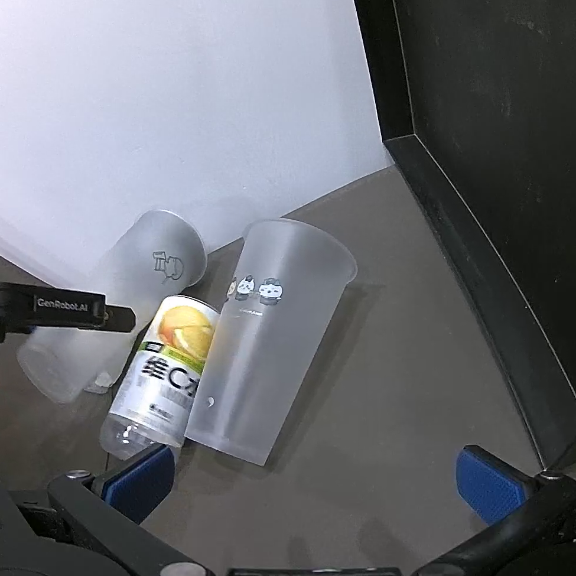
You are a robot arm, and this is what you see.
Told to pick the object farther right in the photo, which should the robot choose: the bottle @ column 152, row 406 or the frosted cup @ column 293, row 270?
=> the frosted cup
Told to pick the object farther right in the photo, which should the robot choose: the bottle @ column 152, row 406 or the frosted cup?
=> the frosted cup
